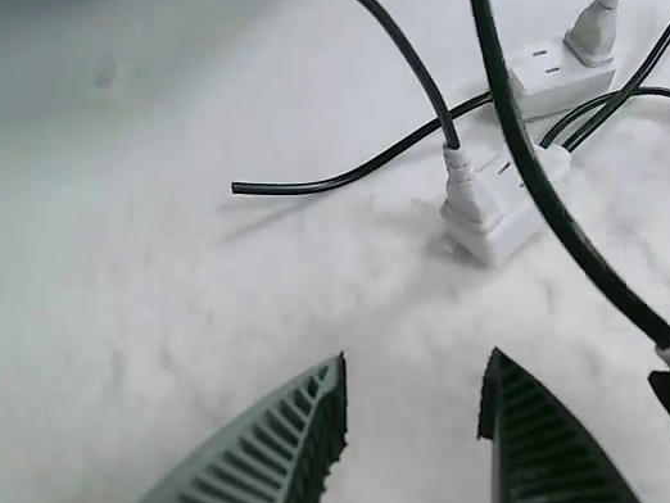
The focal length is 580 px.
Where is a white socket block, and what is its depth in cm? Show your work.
Pixel: (552, 82)
Edge pixels: (554, 39), (571, 107)
Size in the image = √((571 − 554)² + (107 − 39)²) = 70 px
Real size ≈ 3.2 cm
Depth = focal length × real size ÷ size in the image = 580 × 3.2 ÷ 70 = 26.5 cm
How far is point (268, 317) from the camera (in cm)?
23.7
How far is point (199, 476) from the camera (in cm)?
8.9
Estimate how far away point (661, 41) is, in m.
0.28
